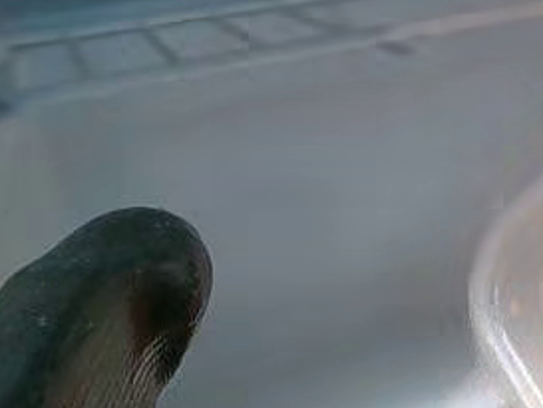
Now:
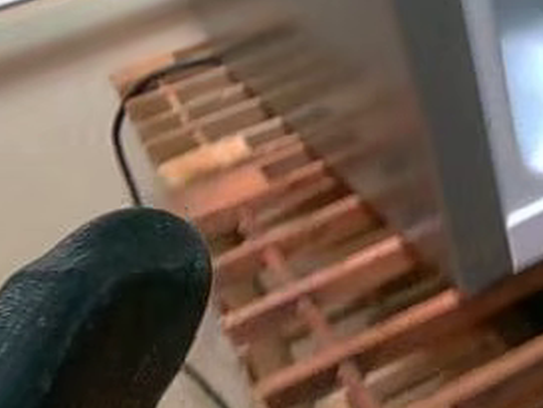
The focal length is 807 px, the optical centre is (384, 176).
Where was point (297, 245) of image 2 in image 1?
out of view
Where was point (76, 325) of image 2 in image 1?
on the gripper
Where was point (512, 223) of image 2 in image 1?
out of view
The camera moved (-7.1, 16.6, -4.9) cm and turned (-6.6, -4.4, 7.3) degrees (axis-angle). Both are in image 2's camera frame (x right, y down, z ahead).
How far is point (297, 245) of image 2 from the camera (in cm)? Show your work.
In image 1: out of view, so can't triangulate
Depth ≈ 38.3 cm
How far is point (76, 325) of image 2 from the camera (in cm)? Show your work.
In image 1: it moves with the camera, so can't triangulate
Depth ≈ 6.8 cm
